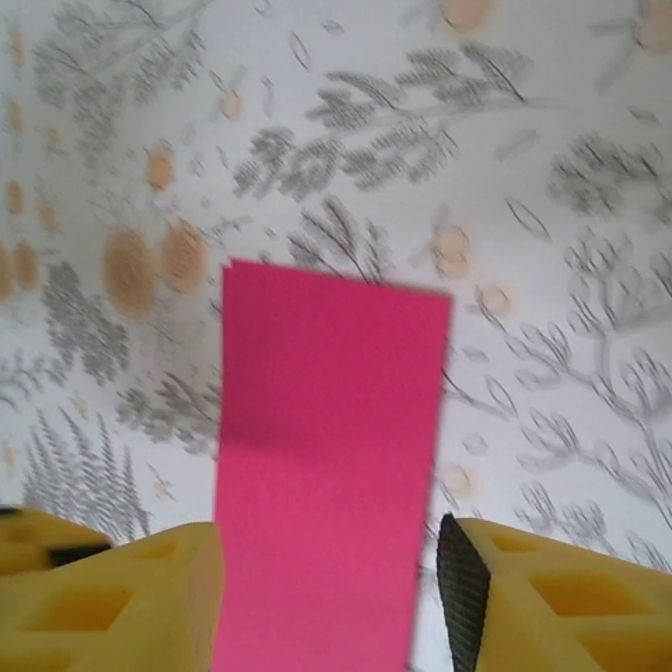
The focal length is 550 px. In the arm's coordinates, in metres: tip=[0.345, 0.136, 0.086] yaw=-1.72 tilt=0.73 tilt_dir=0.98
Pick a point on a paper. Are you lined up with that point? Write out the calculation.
Paper: at (331, 448)
Where the gripper would land if lowered straight down: (503, 430)
Offset right in the image ≈ -0.061 m
Offset up in the image ≈ -0.018 m
Image right, in the arm's axes = (cos(yaw), sin(yaw)) = (cos(-1.72), sin(-1.72)) = (-0.149, -0.989)
Image up, in the arm's axes = (-sin(yaw), cos(yaw)) = (0.989, -0.149)
Move = offset right × image right + offset up × image up = -0.061 × (-0.149, -0.989) + (-0.018) × (0.989, -0.149) = (-0.009, 0.063) m
Target = tip + move = (0.345, 0.136) + (-0.009, 0.063) = (0.336, 0.199) m
Length of the move = √((-0.009)² + 0.063²) = 0.064 m
Lined up (within 0.02 m)? 0.064 ≥ 0.02, so no
